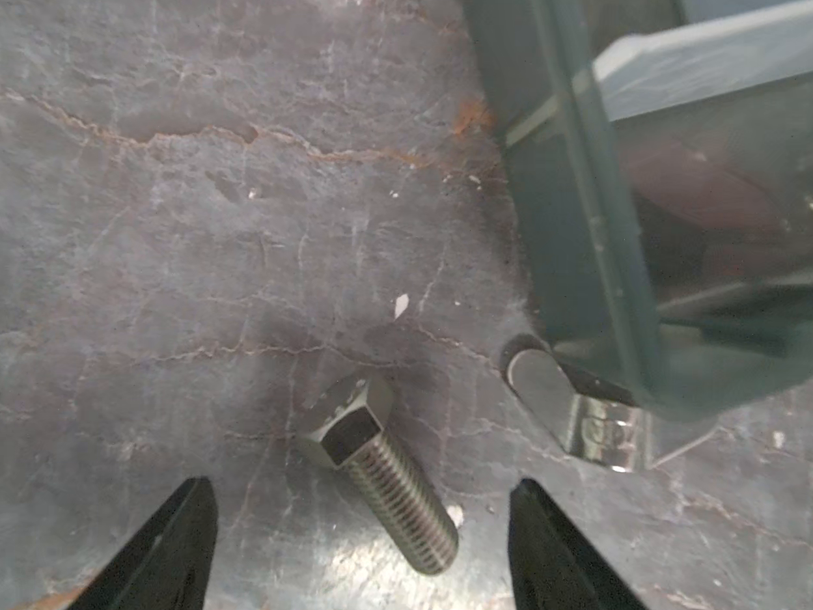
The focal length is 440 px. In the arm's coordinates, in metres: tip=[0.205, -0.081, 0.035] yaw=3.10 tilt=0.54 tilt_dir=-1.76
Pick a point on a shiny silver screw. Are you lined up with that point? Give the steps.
Shiny silver screw: at (389, 489)
Where the gripper would land: (347, 480)
Gap right in the picture ≈ 0.010 m
Gap up in the picture ≈ -0.003 m
Picture right, in the arm's axes = (cos(yaw), sin(yaw)) = (cos(3.10), sin(3.10)) = (-0.999, 0.042)
Picture up, in the arm's axes = (-sin(yaw), cos(yaw)) = (-0.042, -0.999)
Move = gap right × picture right + gap up × picture up = 0.010 × (-0.999, 0.042) + (-0.003) × (-0.042, -0.999) = (-0.010, 0.003) m
Goal = tip + move = (0.205, -0.081) + (-0.010, 0.003) = (0.195, -0.078) m
Length of the move = √((-0.010)² + 0.003²) = 0.010 m
Lined up (within 0.02 m)? 0.010 < 0.02, so yes
